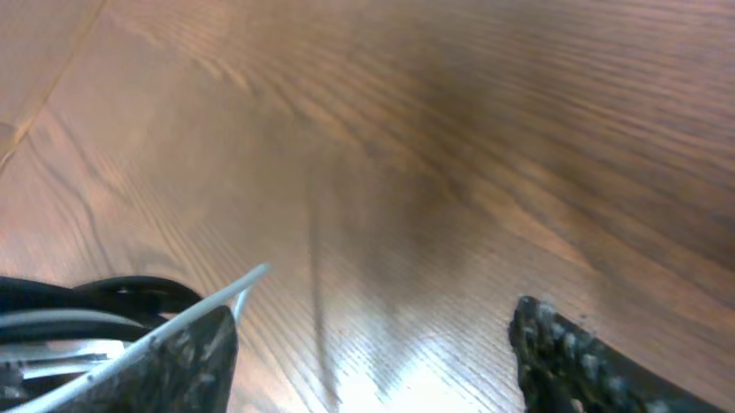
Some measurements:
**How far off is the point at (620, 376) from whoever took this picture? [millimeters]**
~66 mm

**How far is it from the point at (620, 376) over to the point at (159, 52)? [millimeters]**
~604 mm

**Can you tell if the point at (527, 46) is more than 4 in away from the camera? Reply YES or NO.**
YES

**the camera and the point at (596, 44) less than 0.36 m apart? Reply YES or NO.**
YES

